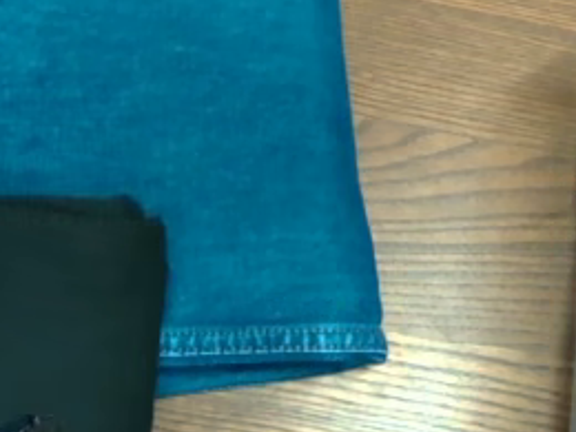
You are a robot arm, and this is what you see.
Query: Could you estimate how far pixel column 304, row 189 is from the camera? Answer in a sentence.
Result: The distance from the camera to pixel column 304, row 189 is 0.332 m.
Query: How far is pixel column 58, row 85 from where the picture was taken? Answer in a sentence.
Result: The range from the camera to pixel column 58, row 85 is 0.348 m.
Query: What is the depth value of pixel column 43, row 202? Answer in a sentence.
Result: The distance between the lens and pixel column 43, row 202 is 0.289 m.
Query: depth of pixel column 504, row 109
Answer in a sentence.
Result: Pixel column 504, row 109 appears at a camera distance of 0.415 m.
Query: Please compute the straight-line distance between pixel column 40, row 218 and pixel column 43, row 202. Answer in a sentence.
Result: From pixel column 40, row 218 to pixel column 43, row 202 it is 0.008 m.
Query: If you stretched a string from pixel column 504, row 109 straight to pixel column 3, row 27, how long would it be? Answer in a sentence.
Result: A string stretched from pixel column 504, row 109 to pixel column 3, row 27 would measure 0.266 m.
